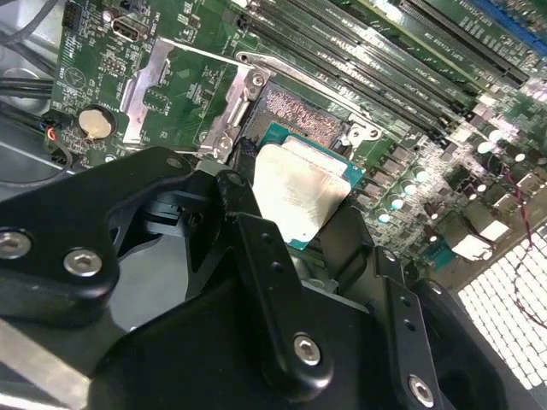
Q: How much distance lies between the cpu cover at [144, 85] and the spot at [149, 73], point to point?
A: Approximately 0.6 centimetres
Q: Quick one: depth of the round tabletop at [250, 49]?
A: Not found
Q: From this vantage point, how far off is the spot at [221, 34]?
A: Approximately 18.8 centimetres
